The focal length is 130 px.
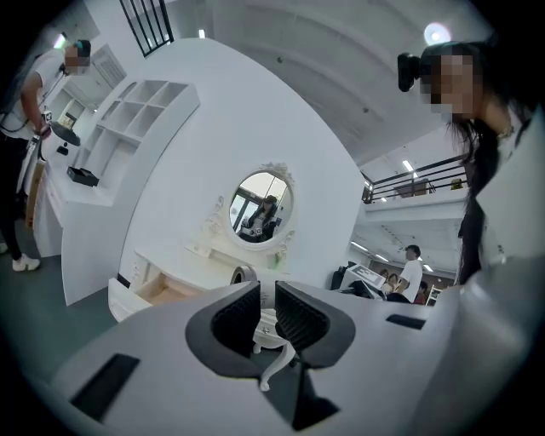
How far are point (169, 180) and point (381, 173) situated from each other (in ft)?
19.406

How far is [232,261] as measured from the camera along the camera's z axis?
82.0 centimetres

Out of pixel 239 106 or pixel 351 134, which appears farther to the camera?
pixel 351 134

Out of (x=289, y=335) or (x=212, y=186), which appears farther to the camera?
(x=212, y=186)

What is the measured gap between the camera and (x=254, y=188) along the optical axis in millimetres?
941

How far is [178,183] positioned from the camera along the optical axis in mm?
834

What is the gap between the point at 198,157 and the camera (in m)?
0.869

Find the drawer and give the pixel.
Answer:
(157, 293)

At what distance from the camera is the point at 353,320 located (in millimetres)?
46

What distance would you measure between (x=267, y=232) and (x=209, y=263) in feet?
1.485

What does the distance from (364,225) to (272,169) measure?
144.63 inches

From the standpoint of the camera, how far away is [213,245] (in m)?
0.826

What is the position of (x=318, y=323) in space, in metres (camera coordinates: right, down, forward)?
(0.026, 0.059, 0.057)

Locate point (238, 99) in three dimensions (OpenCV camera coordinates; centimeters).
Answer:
(-30.9, -112.7, 95.0)

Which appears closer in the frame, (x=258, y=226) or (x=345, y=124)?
(x=258, y=226)

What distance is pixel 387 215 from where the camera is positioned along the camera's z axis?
7.885ft

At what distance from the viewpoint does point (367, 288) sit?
15.3cm

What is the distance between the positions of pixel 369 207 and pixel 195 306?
400.8cm
